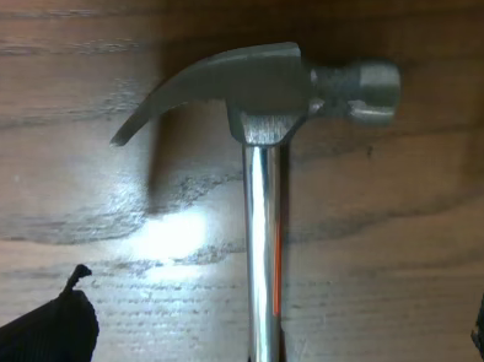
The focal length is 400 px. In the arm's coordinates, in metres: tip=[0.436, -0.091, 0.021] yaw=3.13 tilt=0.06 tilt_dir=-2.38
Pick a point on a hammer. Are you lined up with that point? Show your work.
Hammer: pixel (279, 91)
Going straight down, the gripper lands at: (278, 260)
Offset right in the image ~ 0.000 m
Offset up in the image ~ 0.053 m
Image right, in the arm's axes = (cos(yaw), sin(yaw)) = (cos(3.13), sin(3.13)) = (-1.000, 0.012)
Image up, in the arm's axes = (-sin(yaw), cos(yaw)) = (-0.012, -1.000)
Move = offset right * image right + offset up * image up = 0.000 * (-1.000, 0.012) + 0.053 * (-0.012, -1.000) = (-0.001, -0.053) m
Target = tip + move = (0.436, -0.091) + (-0.001, -0.053) = (0.435, -0.144) m
Length of the move = sqrt((-0.001)**2 + (-0.053)**2) = 0.053 m
Lined up (within 0.02 m)? 0.053 >= 0.02, so no
